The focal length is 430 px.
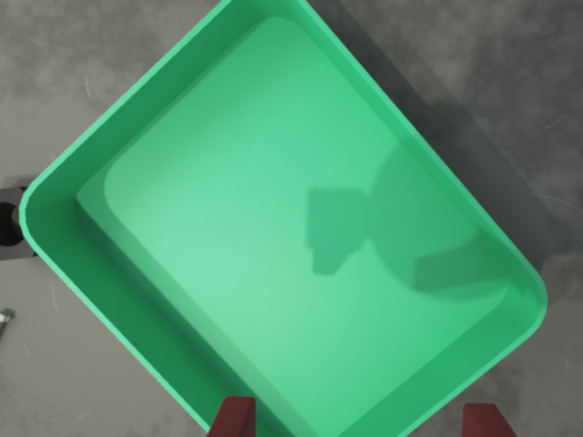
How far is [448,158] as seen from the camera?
0.238 m

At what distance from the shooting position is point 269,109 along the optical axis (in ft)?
0.794

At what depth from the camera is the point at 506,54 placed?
0.229 meters

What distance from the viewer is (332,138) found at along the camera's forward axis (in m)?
0.240

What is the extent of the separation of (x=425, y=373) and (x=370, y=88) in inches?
6.25

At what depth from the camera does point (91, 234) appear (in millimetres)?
259

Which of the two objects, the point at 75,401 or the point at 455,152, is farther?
the point at 75,401

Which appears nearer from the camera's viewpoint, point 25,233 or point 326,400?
point 25,233

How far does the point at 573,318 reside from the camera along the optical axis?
0.240 metres

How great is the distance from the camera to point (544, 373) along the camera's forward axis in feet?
0.805

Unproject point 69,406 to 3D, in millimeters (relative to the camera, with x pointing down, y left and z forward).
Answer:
(115, 135, 275)

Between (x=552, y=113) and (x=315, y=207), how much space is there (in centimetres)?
14.2

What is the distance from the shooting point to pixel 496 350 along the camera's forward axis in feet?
0.684

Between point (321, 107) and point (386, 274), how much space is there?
0.332ft

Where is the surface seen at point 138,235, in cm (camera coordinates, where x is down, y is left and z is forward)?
(1.0, 8.8, 25.7)

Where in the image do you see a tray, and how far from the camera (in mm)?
[281,236], 249 mm

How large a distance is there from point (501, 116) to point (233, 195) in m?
0.157

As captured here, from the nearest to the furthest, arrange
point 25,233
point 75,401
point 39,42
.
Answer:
1. point 25,233
2. point 39,42
3. point 75,401
